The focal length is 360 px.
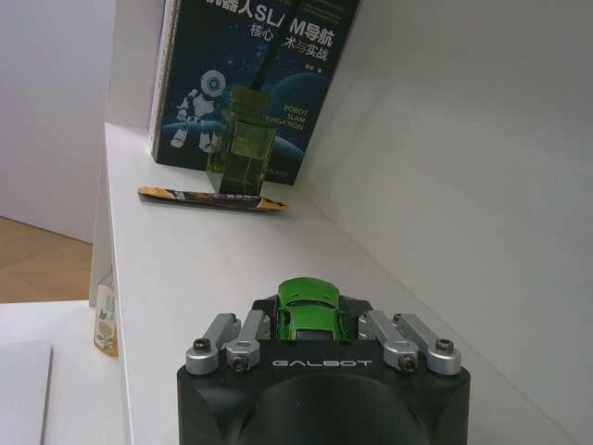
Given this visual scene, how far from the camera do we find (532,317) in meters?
0.239

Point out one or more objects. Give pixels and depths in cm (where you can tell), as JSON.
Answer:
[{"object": "orange-edged strip", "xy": [211, 199], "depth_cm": 36.5}, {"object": "small green toy car", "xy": [311, 311]}, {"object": "dark robot book", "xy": [251, 74]}, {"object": "green glass bottle", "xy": [242, 154]}]

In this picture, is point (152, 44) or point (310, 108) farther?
point (152, 44)

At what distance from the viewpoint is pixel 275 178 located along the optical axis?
1.669 feet

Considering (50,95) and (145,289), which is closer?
(145,289)

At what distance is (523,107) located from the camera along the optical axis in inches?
9.91

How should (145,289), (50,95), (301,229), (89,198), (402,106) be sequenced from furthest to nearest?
(89,198) → (50,95) → (301,229) → (402,106) → (145,289)

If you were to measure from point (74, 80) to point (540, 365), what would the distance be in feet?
5.436

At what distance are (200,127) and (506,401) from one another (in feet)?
1.311

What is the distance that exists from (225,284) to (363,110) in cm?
25.2

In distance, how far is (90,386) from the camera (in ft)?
1.738

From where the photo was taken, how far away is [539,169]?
0.240 metres

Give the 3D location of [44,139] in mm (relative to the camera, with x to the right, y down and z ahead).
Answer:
(-1011, -350, 1467)

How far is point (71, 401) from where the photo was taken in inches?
19.70

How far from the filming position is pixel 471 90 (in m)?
0.287

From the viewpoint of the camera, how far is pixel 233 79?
0.424 metres

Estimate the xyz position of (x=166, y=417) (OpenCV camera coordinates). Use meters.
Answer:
(-0.057, 0.087, 0.162)

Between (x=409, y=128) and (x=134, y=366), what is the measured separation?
0.975 ft
